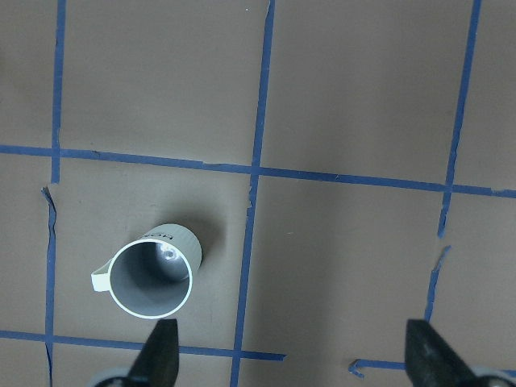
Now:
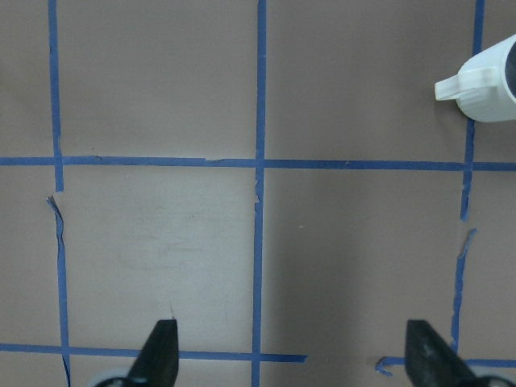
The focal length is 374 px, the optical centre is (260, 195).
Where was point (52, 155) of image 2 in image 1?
[49, 146]
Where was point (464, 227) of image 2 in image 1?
[440, 244]
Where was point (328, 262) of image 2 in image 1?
[312, 268]
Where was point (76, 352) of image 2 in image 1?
[60, 341]
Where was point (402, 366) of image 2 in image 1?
[374, 368]
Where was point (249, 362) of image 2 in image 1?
[230, 358]
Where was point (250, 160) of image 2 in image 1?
[246, 167]
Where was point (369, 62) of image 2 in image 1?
[365, 83]
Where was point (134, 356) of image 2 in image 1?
[115, 348]
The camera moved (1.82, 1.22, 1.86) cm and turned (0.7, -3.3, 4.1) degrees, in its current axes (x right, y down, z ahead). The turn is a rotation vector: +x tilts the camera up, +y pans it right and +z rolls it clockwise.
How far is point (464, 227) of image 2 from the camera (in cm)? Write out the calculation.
Same point in image 1: (440, 244)
Lens distortion: small
Without the rotation = (440, 244) rotated by (-0.7, 3.3, -4.1) degrees = (471, 236)
Disparity in y = 236 - 227 = 9 px, too small to triangulate
Estimated depth ~ 43.4 cm
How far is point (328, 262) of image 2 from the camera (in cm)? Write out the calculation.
Same point in image 1: (312, 268)
Lens distortion: small
Without the rotation = (312, 268) rotated by (-0.7, 3.3, -4.1) degrees = (340, 269)
Disparity in x = 340 - 328 = 12 px
Pixels from centre = 340 - 260 = 80 px
Depth = (focal length * move right - pixels from centre * move ahead) / disparity = (374 * 1.82 - 80 * 1.86) / 12 = (680.68 - 148.8) / 12 = 531.88 / 12 = 44.3 cm
